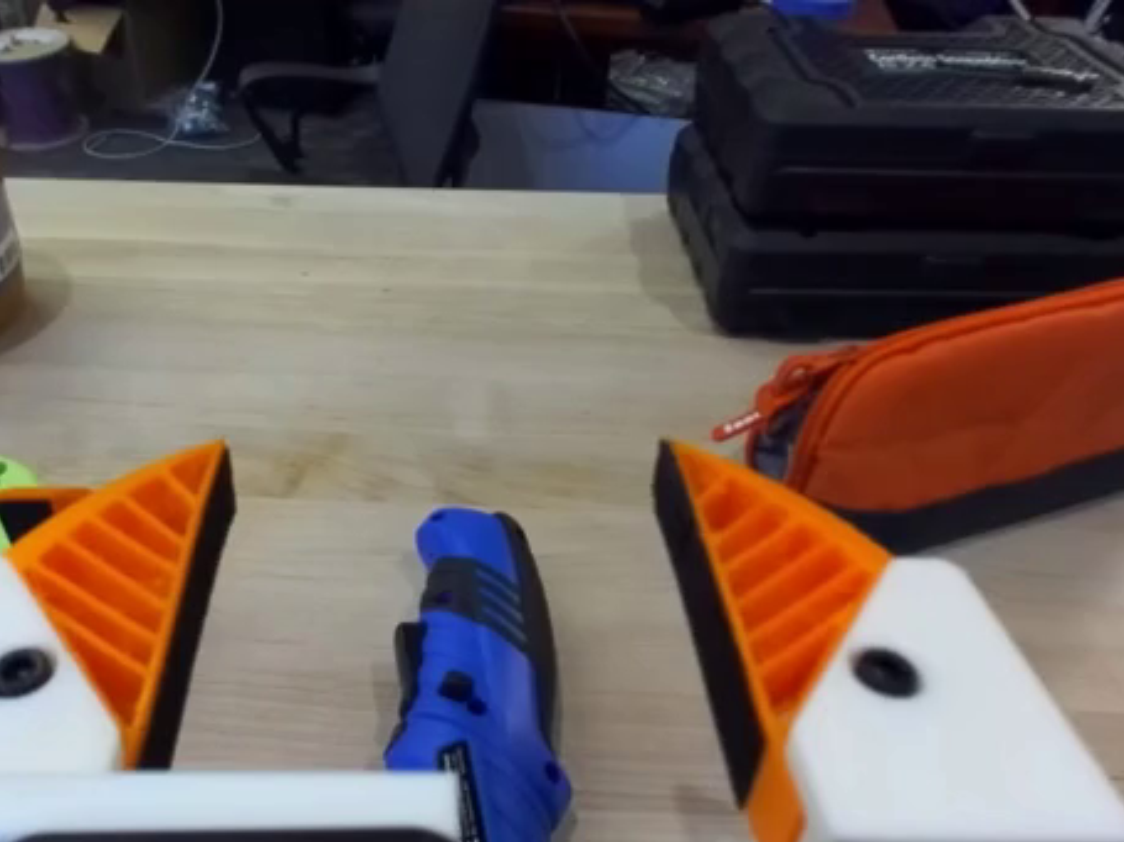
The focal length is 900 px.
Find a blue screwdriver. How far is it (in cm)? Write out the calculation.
Position in the image: (480, 653)
Edges: (401, 697), (557, 697)
Span in the image = 557 - 401 = 156 px
Actual span ~ 5.1 cm
Depth = focal length * actual span / span in the image = 900 * 5.1 / 156 = 29.4 cm
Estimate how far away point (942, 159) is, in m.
0.432
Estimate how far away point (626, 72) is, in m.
1.399
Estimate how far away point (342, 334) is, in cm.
49.9
